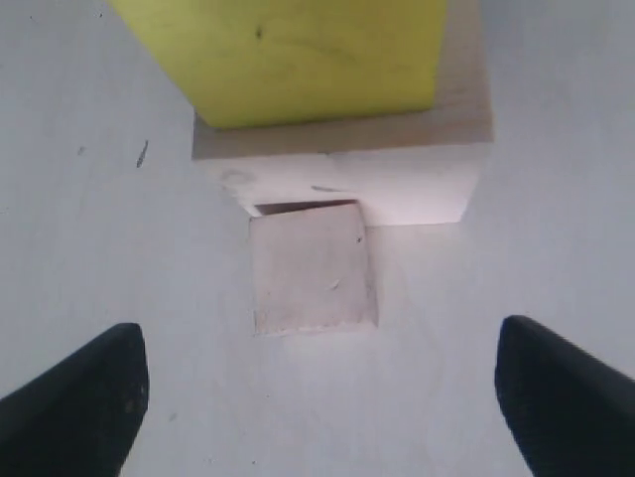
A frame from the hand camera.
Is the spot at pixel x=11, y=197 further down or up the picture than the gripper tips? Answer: up
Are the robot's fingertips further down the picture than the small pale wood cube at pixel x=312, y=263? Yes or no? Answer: yes
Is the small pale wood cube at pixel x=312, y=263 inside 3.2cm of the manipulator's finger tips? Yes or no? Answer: no
